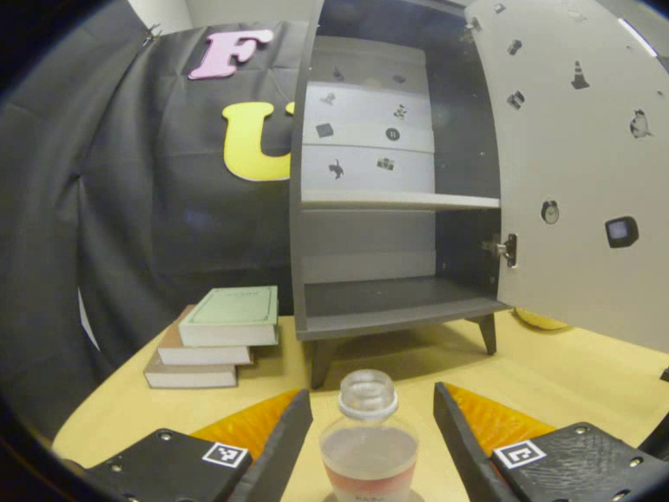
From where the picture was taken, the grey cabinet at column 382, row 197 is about 393 millimetres away.
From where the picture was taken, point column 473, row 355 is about 487 millimetres away.
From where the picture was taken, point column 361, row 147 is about 666 millimetres away.
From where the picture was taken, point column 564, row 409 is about 247 millimetres away.
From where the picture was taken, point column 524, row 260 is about 378 millimetres away.
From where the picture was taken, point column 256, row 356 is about 555 millimetres away.
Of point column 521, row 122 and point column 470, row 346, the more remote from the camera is point column 470, row 346.
